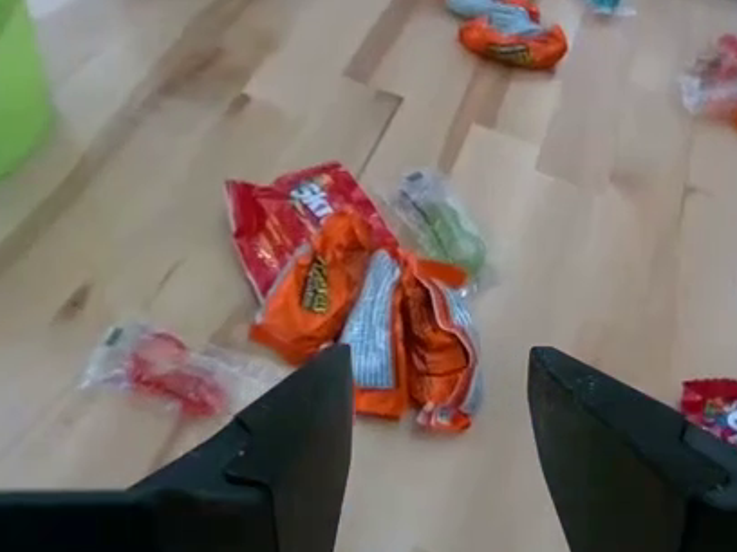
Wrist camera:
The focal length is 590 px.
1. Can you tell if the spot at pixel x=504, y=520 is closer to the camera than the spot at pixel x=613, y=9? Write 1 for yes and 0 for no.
1
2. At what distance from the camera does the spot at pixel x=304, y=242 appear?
27.7 centimeters.
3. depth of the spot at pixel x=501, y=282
28.9 centimeters.
